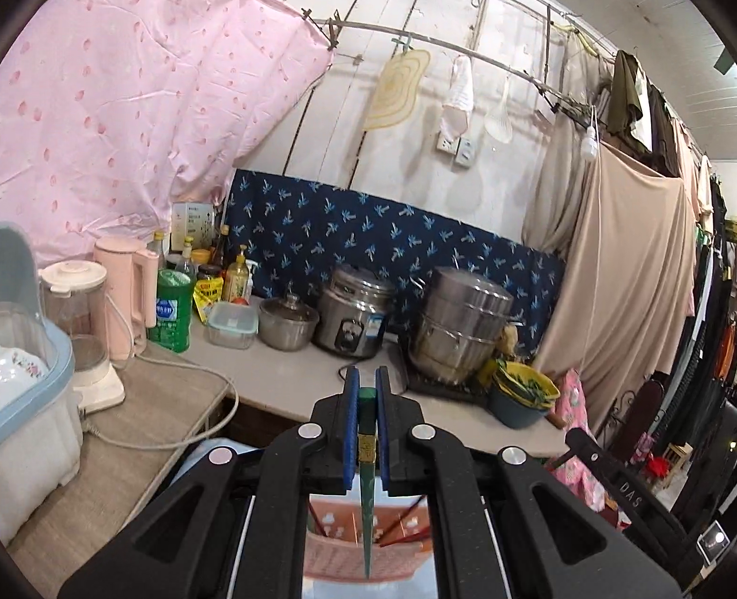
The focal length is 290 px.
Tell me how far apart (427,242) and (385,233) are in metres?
0.167

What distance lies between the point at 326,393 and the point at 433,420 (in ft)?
0.975

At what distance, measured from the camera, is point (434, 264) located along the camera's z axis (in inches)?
44.21

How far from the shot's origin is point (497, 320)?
800 millimetres

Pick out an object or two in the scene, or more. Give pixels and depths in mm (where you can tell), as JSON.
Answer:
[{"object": "dish box", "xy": [20, 369]}, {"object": "counter", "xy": [295, 369], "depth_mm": 776}, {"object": "pink perforated utensil holder", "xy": [328, 555]}, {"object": "steamer pot", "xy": [461, 317], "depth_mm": 789}, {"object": "green detergent bottle", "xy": [172, 313], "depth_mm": 579}, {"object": "green chopstick", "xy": [367, 493]}]

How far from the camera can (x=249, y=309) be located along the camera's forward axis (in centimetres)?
88.1

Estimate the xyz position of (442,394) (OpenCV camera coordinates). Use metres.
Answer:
(0.227, 0.290, 0.841)

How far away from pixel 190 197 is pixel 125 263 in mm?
542

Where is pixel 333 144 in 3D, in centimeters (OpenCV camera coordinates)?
(-14.9, -65.4, 110.6)

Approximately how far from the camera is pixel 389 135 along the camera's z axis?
43.32 inches

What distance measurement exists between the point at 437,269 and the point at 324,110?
84.5cm

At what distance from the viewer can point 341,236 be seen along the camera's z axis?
1.100m

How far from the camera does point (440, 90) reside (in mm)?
1040

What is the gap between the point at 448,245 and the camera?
1.104 meters

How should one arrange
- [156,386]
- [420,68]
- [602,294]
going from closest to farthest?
[156,386]
[420,68]
[602,294]

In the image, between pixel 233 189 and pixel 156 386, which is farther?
pixel 233 189

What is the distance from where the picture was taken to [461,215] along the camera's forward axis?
1193 mm
